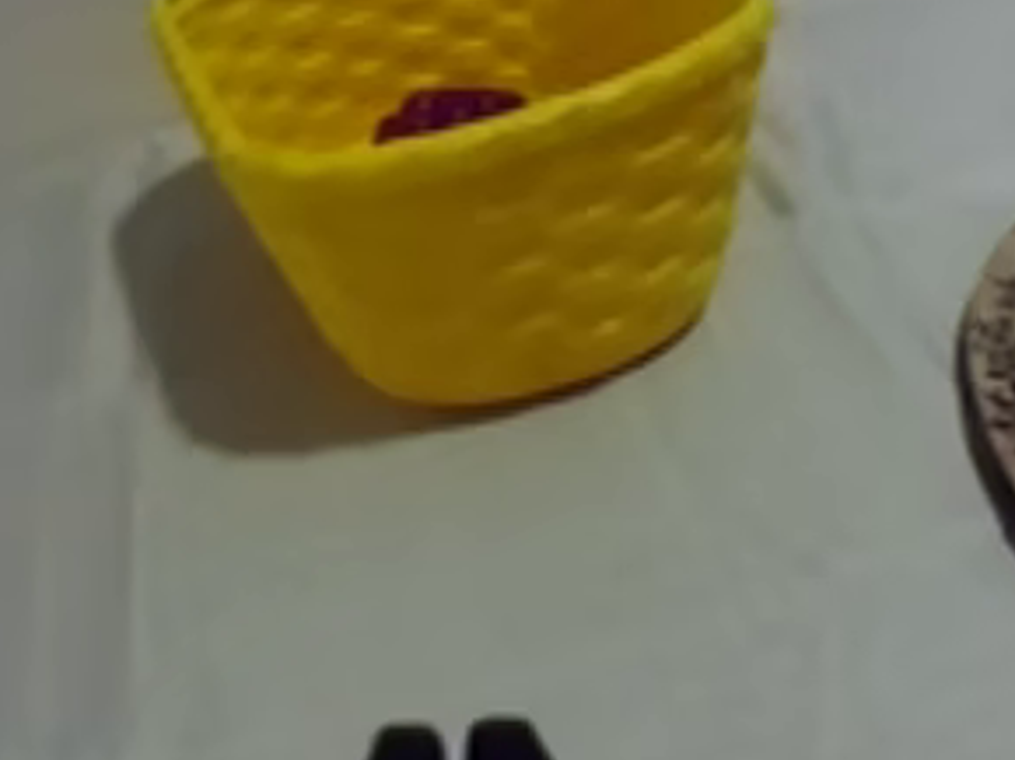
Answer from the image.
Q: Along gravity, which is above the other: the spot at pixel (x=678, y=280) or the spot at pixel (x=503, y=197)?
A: The spot at pixel (x=503, y=197)
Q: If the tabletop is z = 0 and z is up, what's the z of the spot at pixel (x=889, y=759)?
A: About 0.0 centimetres
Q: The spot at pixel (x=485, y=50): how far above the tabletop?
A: About 3.7 centimetres
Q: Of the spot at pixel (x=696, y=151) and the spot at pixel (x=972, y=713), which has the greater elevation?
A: The spot at pixel (x=696, y=151)
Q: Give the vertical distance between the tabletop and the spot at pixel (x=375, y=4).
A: About 6.9 centimetres
